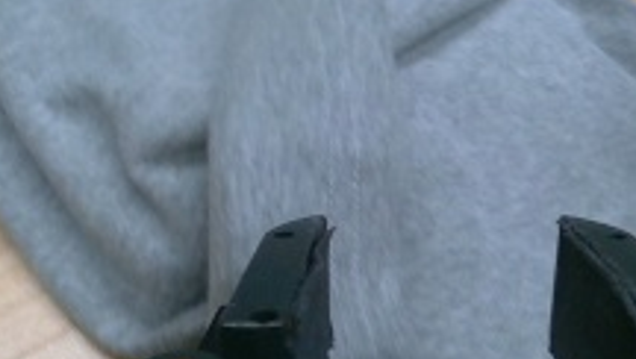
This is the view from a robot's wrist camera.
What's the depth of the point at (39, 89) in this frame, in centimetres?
about 17.3 centimetres
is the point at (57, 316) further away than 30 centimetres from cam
no
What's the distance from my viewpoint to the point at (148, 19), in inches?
about 7.2 inches
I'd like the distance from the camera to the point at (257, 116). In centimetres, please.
about 14.2 centimetres
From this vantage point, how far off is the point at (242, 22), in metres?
about 0.169 metres
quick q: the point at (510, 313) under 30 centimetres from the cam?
yes
